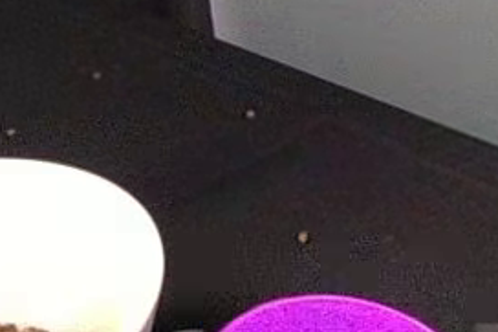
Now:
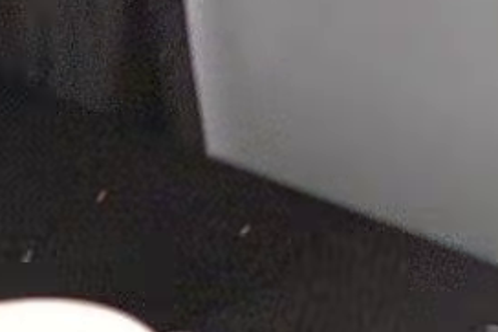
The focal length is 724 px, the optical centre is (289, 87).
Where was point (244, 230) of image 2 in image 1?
[249, 113]
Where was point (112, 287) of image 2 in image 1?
[101, 163]
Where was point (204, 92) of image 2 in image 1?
out of view
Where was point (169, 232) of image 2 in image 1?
[166, 111]
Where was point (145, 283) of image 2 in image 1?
[137, 161]
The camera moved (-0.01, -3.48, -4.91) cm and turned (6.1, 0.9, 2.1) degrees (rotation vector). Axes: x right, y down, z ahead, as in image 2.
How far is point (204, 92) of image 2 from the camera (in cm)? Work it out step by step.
Match in image 1: out of view, so can't triangulate
Estimated depth ≈ 110.0 cm
